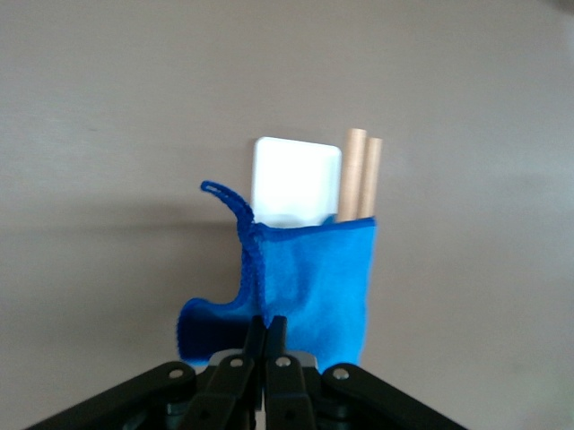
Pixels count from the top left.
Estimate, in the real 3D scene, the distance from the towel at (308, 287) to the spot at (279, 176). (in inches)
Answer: Just about 8.9 in.
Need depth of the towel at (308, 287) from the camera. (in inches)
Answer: Looks like 7.5 in.
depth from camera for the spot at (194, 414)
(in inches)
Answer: The spot at (194, 414) sits about 3.5 in away.
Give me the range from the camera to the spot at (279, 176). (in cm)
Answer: 39.8 cm.
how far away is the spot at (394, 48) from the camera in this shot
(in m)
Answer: The camera is 0.460 m from the spot at (394, 48).
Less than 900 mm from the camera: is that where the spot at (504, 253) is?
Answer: yes
